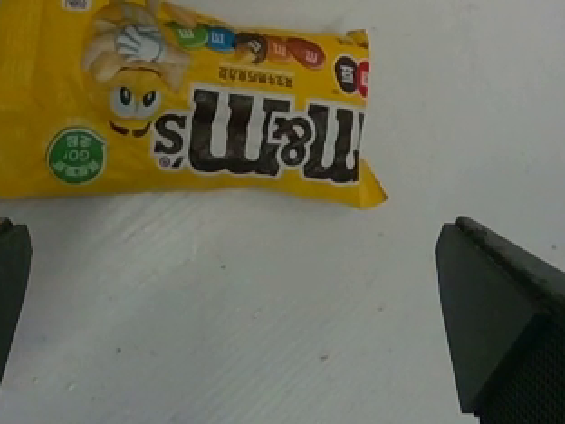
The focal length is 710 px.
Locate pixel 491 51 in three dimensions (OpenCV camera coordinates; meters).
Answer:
(0.093, -0.071, 0.310)

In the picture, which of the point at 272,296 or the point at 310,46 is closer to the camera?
the point at 310,46

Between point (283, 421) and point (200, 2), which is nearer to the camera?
point (200, 2)

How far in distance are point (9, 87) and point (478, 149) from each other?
20.3 centimetres

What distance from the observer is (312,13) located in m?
0.249

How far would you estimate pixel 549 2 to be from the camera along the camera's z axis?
33.3 centimetres

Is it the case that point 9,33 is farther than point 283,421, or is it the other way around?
point 283,421

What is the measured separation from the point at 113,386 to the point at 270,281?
63 mm

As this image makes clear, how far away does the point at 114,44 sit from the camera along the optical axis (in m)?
0.189

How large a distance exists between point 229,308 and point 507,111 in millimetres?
164

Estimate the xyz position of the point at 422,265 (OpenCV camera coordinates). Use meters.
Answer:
(0.057, 0.021, 0.293)

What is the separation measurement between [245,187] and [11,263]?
10.8 cm

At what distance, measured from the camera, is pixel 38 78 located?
18.2cm

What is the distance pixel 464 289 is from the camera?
0.433 ft

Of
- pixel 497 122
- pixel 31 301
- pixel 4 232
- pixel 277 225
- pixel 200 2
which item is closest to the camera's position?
pixel 4 232

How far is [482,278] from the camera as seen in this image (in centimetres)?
12.3

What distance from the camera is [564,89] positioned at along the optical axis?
1.130 feet

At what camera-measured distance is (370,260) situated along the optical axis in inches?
10.85

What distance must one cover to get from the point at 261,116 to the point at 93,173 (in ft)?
0.174

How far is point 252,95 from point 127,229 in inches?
2.18

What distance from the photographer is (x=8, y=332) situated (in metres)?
0.139

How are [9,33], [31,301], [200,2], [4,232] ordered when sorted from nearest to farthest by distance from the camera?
[4,232] < [9,33] < [31,301] < [200,2]

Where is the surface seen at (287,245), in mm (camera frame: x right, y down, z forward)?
(1, 11, 251)
